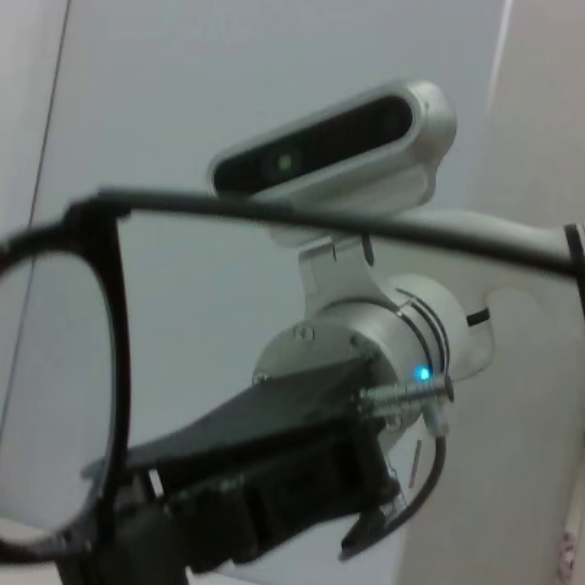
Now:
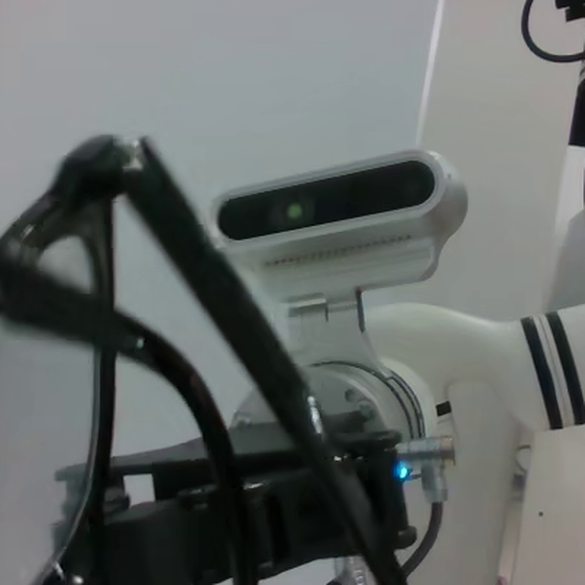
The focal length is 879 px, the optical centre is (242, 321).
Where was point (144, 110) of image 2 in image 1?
[220, 60]
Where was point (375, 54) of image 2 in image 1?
[449, 0]
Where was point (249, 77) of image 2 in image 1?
[324, 25]
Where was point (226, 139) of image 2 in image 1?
[300, 87]
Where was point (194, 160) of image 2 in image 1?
[269, 107]
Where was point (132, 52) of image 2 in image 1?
[210, 3]
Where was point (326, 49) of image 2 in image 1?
out of view
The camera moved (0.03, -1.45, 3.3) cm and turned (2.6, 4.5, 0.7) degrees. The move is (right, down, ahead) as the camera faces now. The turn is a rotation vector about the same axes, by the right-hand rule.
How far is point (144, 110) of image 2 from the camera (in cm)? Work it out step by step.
In image 1: (220, 60)
Lens distortion: small
Corrected for the turn = (220, 60) rotated by (-2.6, -4.5, -0.7) degrees = (148, 102)
Disparity in y = 102 − 110 = -8 px, too small to triangulate
Depth by eye ≈ 75.9 cm
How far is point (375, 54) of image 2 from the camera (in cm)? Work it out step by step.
In image 1: (449, 0)
Lens distortion: small
Corrected for the turn = (449, 0) rotated by (-2.6, -4.5, -0.7) degrees = (371, 47)
Disparity in y = 47 − 54 = -7 px, too small to triangulate
Depth by eye ≈ 72.3 cm
